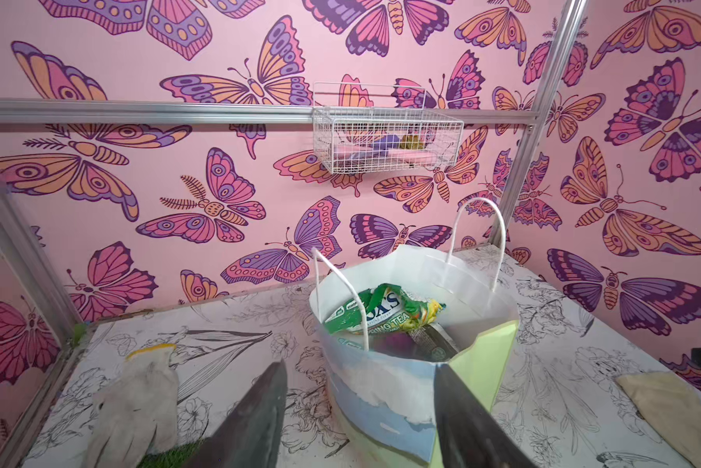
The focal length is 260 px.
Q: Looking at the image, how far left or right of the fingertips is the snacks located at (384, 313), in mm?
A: Right: 30 mm.
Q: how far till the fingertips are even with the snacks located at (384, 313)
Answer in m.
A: About 0.194 m.
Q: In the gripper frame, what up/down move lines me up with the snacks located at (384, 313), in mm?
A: Down: 155 mm.
